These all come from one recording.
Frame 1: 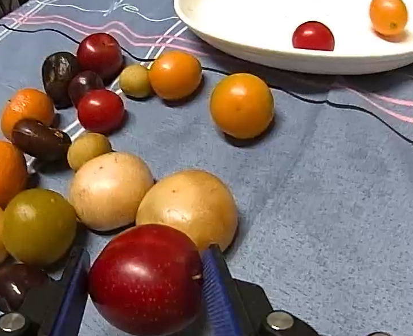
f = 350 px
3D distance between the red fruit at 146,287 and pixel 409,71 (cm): 23.6
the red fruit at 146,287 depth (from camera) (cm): 9.8
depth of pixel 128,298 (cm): 9.7
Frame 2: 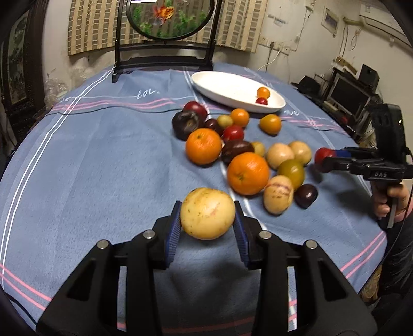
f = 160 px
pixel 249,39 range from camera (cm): 85.6
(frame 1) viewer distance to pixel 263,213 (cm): 16.5
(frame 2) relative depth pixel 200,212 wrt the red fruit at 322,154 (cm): -9.1
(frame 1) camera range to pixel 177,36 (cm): 30.7
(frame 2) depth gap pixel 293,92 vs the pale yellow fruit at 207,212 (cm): 44.4
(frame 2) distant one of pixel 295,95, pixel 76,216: pixel 295,95
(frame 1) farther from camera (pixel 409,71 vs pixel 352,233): pixel 409,71
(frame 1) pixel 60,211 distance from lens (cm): 15.3
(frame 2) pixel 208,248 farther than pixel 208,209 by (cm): 2.8
